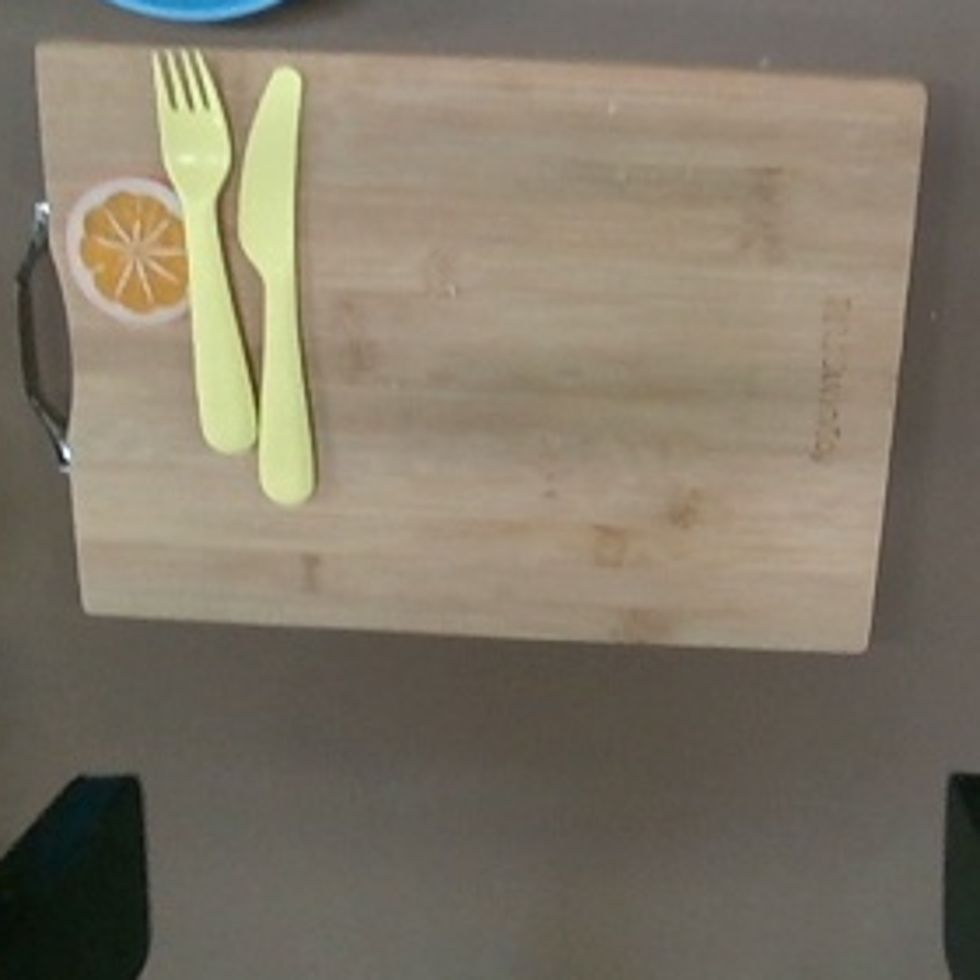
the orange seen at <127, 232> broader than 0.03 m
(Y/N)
Y
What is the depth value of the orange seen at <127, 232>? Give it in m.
0.512 m
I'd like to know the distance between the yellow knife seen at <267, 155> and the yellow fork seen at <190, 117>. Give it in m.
0.031 m
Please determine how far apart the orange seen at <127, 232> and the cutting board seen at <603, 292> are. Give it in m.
0.181 m
